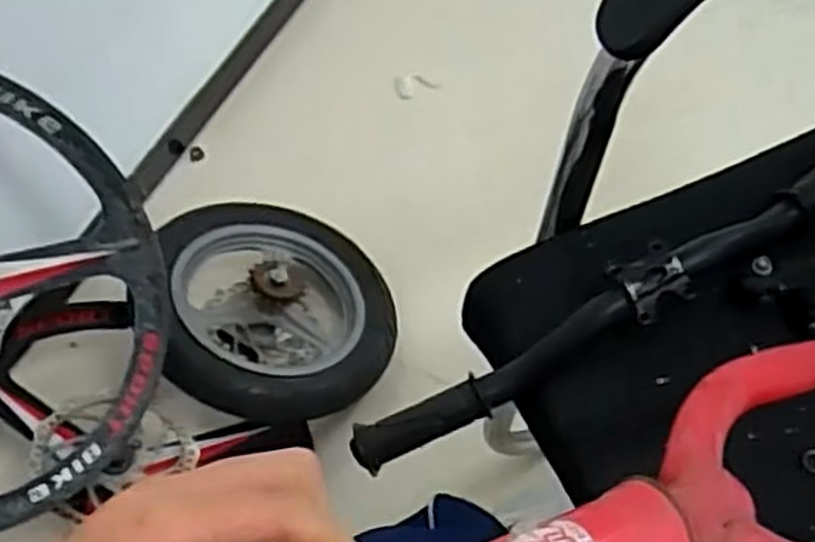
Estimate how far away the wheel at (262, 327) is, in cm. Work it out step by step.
Edge pixels: (171, 314), (396, 314)
Physical size ≈ 25.8 cm
Size in the image = 396 - 171 = 225 px
Focal length ≈ 900 px
Depth = focal length · physical size / size in the image = 900 · 25.8 / 225 = 103.2 cm
